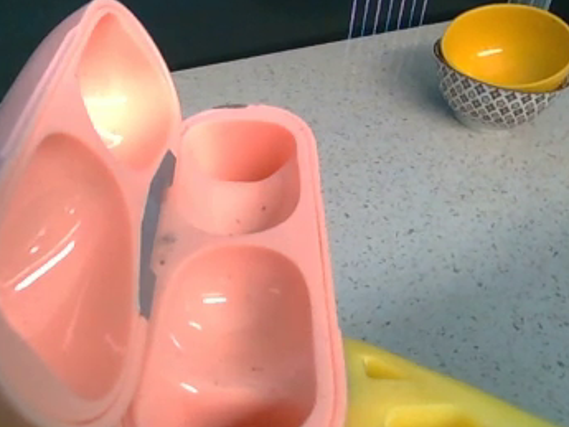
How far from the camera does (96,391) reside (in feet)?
0.184

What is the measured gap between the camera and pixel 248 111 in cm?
8.9

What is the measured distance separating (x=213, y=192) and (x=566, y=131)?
603mm

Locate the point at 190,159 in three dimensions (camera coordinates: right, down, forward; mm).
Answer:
(-13, -7, 86)

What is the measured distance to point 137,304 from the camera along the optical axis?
0.063 m

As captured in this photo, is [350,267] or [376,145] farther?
[376,145]

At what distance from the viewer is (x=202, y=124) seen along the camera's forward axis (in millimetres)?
87

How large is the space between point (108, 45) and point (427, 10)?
2.504 ft

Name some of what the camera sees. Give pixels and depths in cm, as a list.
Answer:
- pink charging case [202, 309]: 6.8 cm

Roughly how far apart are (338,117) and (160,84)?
51.5 centimetres

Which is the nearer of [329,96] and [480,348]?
[480,348]

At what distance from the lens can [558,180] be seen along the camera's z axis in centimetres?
55.1

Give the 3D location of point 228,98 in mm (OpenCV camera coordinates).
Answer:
(-53, -109, 596)

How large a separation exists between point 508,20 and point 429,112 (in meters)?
0.111

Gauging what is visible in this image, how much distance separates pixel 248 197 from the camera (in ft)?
0.273

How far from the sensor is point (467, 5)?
814 mm

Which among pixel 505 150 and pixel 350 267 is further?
pixel 505 150

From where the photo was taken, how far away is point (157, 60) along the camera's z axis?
0.280 feet
